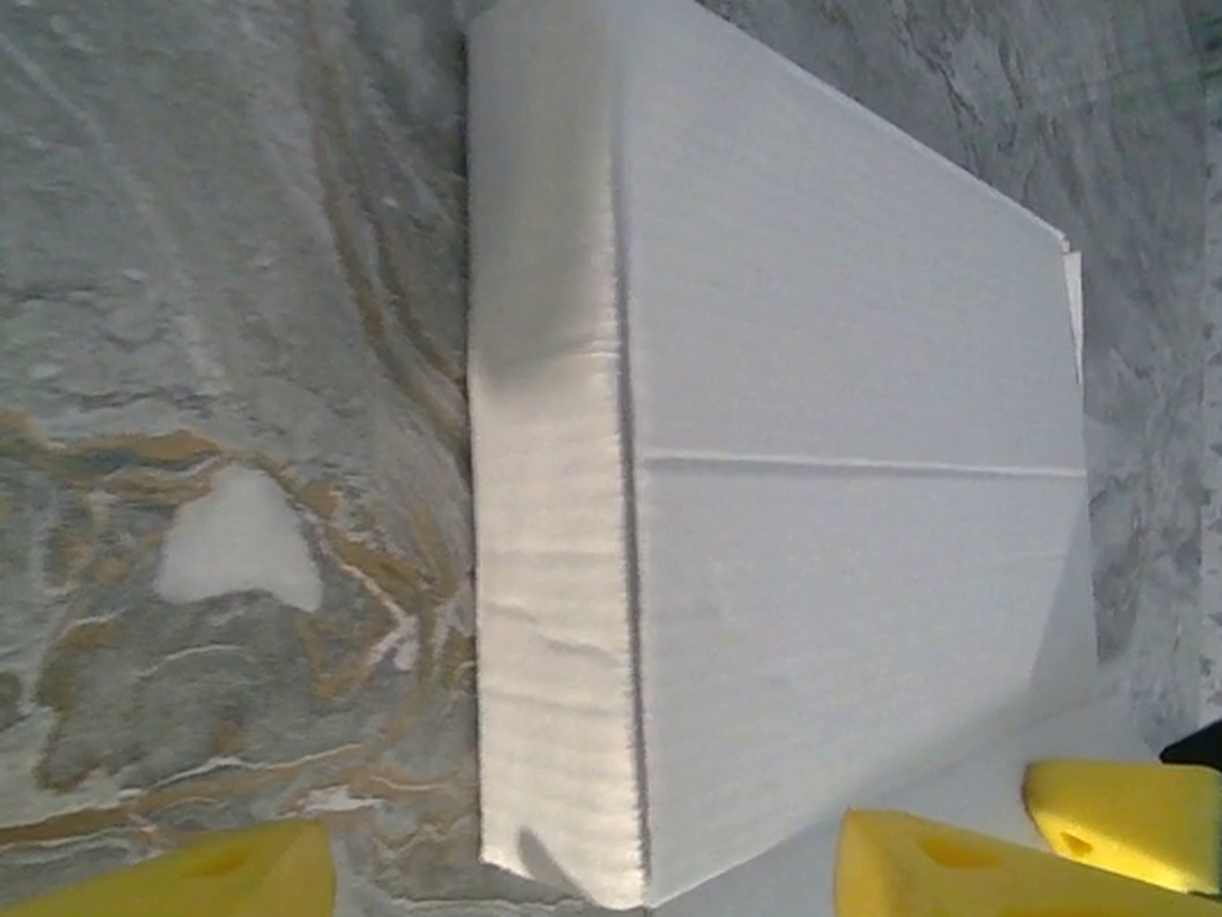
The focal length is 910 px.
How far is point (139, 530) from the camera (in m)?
0.10
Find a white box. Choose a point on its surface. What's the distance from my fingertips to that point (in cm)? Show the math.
Where the fingertips would meet: at (578, 864), depth ≈ 9.3 cm
White box: at (781, 500), depth ≈ 14.6 cm
Forward = object depth - fingertip depth = 14.6 - 9.3 = 5.3 cm
Right of the fingertips ≈ 3.3 cm
Down from the fingertips ≈ -3.9 cm
Total distance = √(forward² + right² + down²) = √(5.3² + 3.3² + (-3.9)²) = 7.4 cm
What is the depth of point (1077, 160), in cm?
36.4
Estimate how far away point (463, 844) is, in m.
0.14
